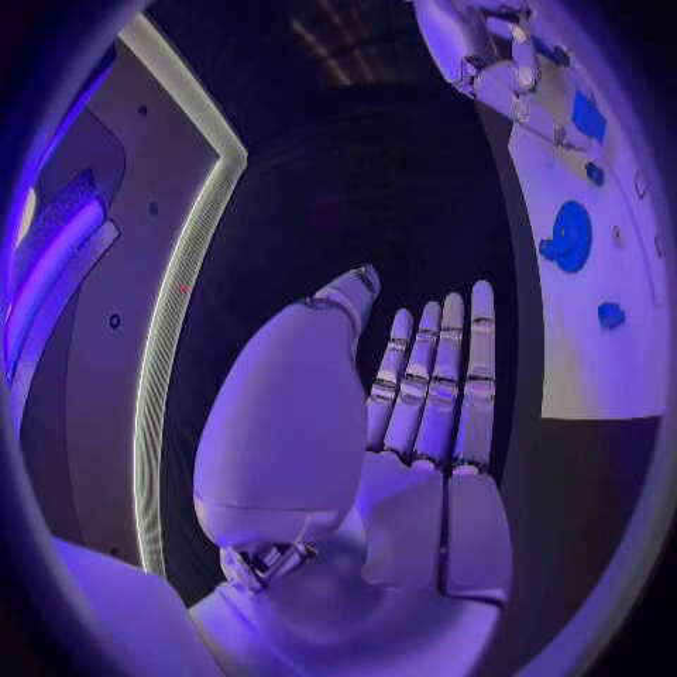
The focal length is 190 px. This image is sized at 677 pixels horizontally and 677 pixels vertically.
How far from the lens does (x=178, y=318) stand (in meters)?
0.710

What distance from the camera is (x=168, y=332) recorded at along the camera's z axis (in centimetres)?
67.0
